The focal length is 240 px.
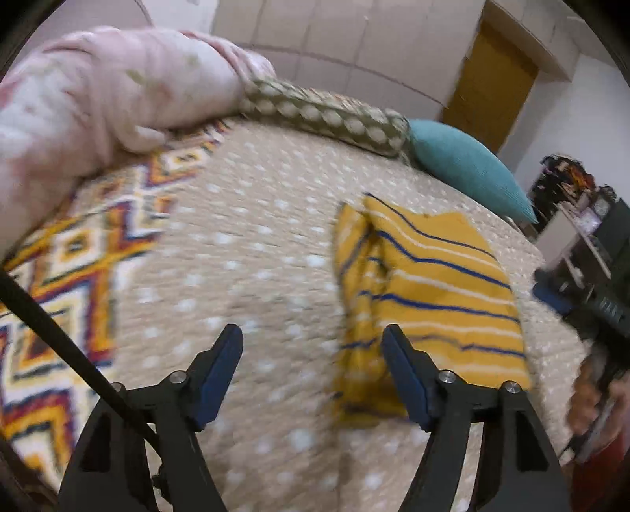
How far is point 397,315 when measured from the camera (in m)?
0.16

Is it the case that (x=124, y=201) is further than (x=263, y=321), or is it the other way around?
(x=124, y=201)

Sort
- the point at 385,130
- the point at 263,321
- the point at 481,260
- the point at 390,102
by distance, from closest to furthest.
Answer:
the point at 263,321 → the point at 481,260 → the point at 385,130 → the point at 390,102

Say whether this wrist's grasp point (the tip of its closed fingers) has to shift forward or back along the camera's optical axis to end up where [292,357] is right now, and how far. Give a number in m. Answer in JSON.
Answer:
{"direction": "forward", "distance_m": 0.045}

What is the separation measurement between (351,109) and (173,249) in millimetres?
485

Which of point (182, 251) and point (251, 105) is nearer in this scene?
point (182, 251)

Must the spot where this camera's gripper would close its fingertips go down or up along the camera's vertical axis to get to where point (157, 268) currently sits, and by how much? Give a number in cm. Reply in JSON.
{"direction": "up", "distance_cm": 3.1}

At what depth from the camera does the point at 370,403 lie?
0.14 meters

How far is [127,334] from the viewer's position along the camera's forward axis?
0.462ft

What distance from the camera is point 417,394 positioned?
0.07 metres

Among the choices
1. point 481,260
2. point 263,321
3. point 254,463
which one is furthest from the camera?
point 481,260

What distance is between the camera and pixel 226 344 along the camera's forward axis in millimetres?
92

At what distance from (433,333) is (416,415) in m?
0.11

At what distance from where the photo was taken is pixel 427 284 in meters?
0.18

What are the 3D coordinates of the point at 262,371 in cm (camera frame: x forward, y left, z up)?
(16.1, 3.7, -7.7)

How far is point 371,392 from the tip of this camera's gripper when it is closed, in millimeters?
66

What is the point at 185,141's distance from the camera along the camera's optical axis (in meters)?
0.39

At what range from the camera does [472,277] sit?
198mm

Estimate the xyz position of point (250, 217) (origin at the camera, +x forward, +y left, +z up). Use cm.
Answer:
(26.7, 7.2, 5.3)

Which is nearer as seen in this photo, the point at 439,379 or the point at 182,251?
the point at 439,379

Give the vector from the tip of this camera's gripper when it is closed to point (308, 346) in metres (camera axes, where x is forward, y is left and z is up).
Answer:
(0.055, 0.004, -0.031)

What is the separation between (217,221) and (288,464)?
23.7 centimetres

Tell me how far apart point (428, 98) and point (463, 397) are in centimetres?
233.7

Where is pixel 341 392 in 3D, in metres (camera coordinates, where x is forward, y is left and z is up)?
(0.162, -0.021, -0.096)

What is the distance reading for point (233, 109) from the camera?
49.0 centimetres

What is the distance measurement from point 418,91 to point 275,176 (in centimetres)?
205.1

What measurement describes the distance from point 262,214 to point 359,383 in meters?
0.21
